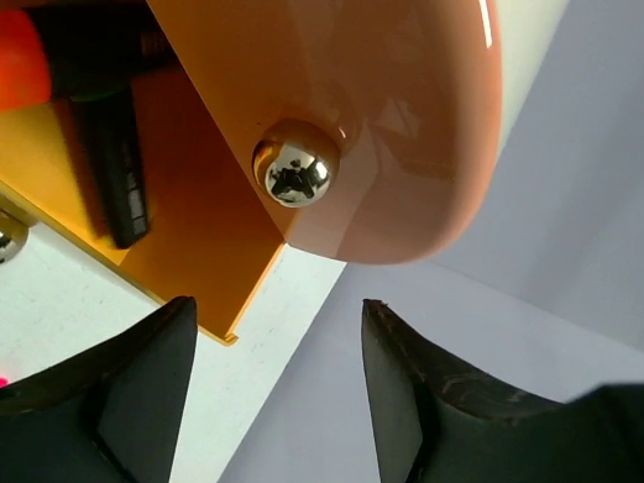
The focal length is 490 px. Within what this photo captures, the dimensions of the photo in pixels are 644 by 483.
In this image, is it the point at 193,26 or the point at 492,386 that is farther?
the point at 193,26

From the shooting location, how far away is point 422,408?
7.8cm

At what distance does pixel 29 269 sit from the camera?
31.3 cm

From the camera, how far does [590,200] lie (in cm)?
65.5

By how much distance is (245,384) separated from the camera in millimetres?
747

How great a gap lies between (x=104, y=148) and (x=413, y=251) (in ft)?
0.424

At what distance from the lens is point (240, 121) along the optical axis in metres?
0.131

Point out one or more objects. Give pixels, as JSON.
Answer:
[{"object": "orange-capped black highlighter", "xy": [45, 58]}]

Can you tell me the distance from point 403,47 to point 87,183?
18.1 cm

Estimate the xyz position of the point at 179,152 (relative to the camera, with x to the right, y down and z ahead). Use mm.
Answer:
(-71, -44, 239)

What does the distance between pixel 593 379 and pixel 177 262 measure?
86.5cm

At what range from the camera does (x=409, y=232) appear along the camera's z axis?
15.2 centimetres

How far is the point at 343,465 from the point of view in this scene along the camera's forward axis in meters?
0.839

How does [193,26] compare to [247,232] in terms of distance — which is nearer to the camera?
[193,26]

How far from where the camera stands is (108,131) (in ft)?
0.618

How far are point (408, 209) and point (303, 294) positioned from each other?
0.689 metres

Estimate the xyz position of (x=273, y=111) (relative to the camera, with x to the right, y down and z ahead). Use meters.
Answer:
(-0.012, -0.032, 0.121)

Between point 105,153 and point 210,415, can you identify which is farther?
point 210,415
